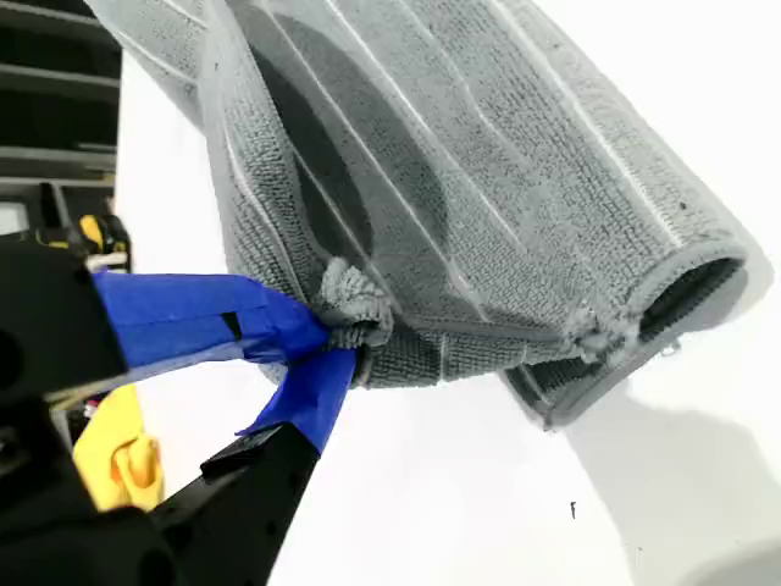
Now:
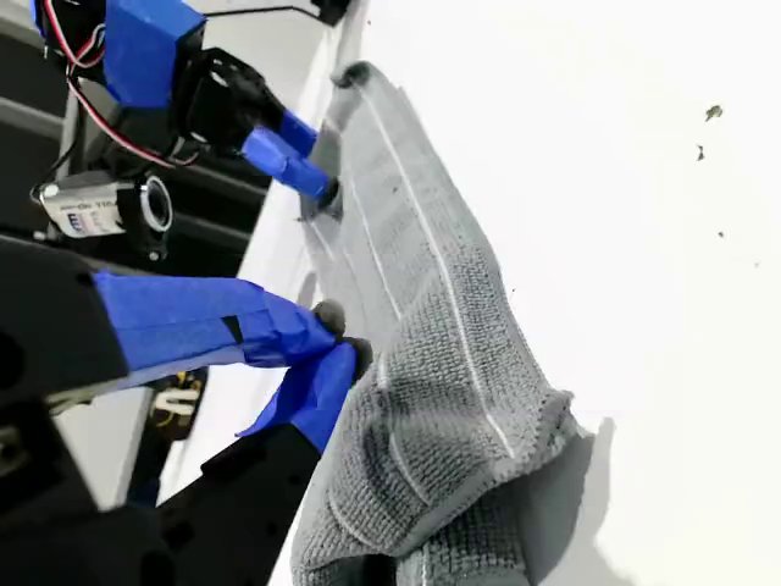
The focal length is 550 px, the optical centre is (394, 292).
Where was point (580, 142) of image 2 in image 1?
out of view
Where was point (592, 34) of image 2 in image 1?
out of view
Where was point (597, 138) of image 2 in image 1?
out of view
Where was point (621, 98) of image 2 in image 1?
out of view
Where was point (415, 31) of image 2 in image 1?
out of view
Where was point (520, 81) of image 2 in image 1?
out of view
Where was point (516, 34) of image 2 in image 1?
out of view
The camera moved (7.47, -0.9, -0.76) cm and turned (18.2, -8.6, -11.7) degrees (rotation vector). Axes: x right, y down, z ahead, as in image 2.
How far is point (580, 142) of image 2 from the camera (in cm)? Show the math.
Same point in image 1: out of view, so can't triangulate
Depth by eye ≈ 15.3 cm
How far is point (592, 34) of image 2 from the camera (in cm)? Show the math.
Same point in image 1: out of view, so can't triangulate
Depth by eye ≈ 16.1 cm
